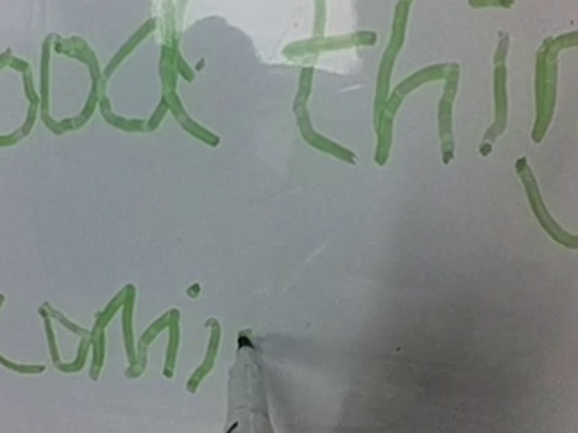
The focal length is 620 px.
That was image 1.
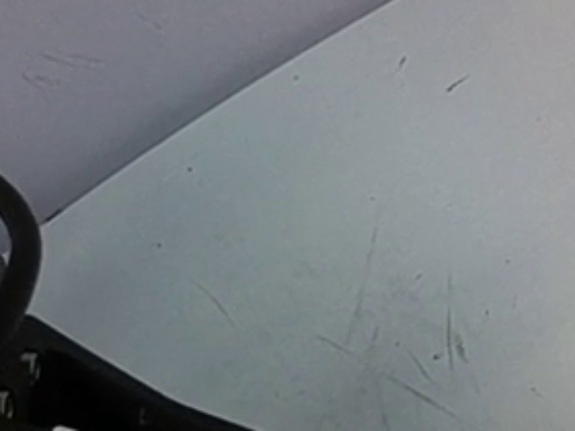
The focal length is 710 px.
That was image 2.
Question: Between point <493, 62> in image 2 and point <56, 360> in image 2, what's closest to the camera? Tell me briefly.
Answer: Point <56, 360> in image 2 sits closer.

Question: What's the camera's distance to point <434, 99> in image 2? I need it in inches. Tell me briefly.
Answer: It's 22.6 in away.

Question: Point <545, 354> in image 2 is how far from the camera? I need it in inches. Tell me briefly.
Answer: It's roughly 15.5 in from the lens.

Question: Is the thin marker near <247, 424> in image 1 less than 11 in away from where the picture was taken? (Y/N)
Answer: Y.

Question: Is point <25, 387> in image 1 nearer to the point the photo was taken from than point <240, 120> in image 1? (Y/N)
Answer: N.

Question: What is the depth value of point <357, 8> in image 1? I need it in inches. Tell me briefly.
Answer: Roughly 4.6 in from the viewpoint.

